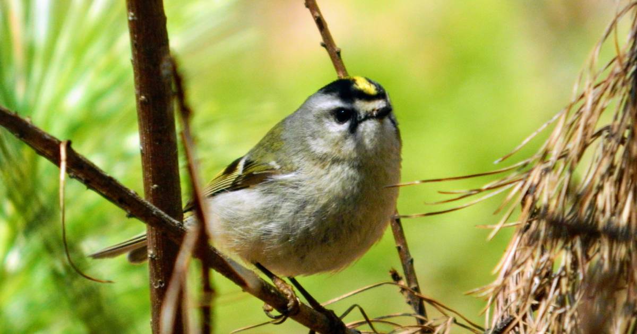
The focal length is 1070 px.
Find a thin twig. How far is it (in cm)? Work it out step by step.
Pixel: (407, 270)
Edges: (397, 211), (421, 324)
Size in pixels = √((421 - 397)² + (324 - 211)²) = 116 px
Physical size ≈ 3.1 cm
Depth = focal length × physical size / size in pixels = 1070 × 3.1 / 116 = 28.6 cm
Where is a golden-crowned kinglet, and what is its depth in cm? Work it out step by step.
Pixel: (308, 186)
Edges: (96, 257), (395, 125)
Size in pixels = √((395 - 96)² + (257 - 125)²) = 327 px
Physical size ≈ 9.9 cm
Depth = focal length × physical size / size in pixels = 1070 × 9.9 / 327 = 32.4 cm
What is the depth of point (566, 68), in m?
0.464
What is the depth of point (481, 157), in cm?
42.0
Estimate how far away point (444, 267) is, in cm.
41.7
